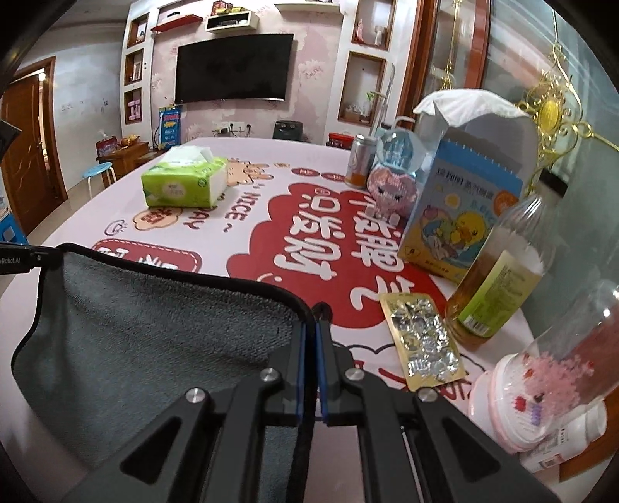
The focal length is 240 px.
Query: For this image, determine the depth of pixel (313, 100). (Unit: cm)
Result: Looks like 162.2 cm.
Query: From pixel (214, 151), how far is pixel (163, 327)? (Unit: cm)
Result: Looks like 62.6 cm.
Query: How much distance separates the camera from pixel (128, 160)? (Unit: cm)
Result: Estimated at 158.1 cm.
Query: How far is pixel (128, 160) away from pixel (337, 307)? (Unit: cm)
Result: It's about 245.7 cm.
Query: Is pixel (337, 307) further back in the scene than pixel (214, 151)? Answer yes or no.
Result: No.
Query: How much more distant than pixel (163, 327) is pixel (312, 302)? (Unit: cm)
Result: The gap is 10.5 cm.
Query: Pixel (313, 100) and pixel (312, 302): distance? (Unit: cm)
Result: Straight line: 197.6 cm.
